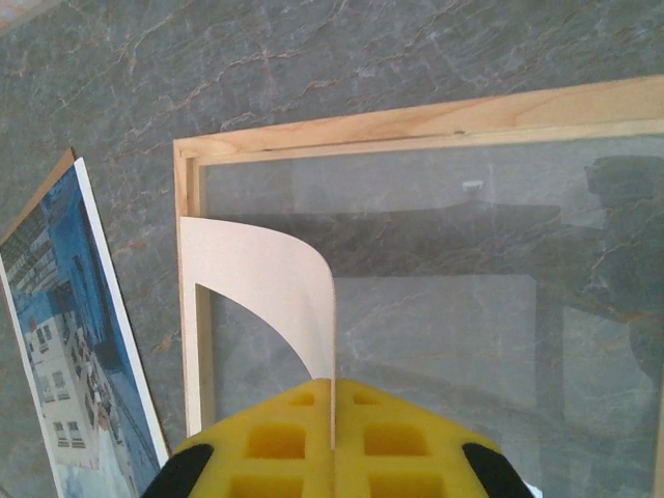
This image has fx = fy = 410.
Farther one, the cream mat board at (270,280) or the surface at (286,196)? Tell me briefly. -> The more distant is the surface at (286,196).
Farther one, the surface at (465,308) or the surface at (533,100)? Tell me briefly. -> The more distant is the surface at (465,308).
Farther one, the surface at (261,110) or the surface at (566,322)? Tell me briefly. -> The more distant is the surface at (261,110).
Farther one, the surface at (38,158) or the surface at (228,408)? Tell me briefly. -> The more distant is the surface at (38,158).
How far do you reckon the cream mat board at (270,280) is from the surface at (261,110) (centimetres)? A rough figure will do. Tell me briefly. -> Approximately 14 centimetres.
Could you work out the distance between the surface at (228,408) and the surface at (465,308) (centimetres)? A rough figure will do. Tell me briefly. -> About 22 centimetres apart.
